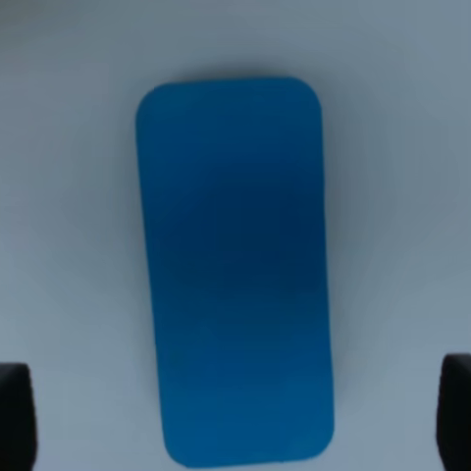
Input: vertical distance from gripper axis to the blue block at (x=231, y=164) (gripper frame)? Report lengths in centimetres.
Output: Go 2.9cm up.
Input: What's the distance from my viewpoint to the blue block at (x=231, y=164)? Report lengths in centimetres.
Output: About 17.2cm from the camera.
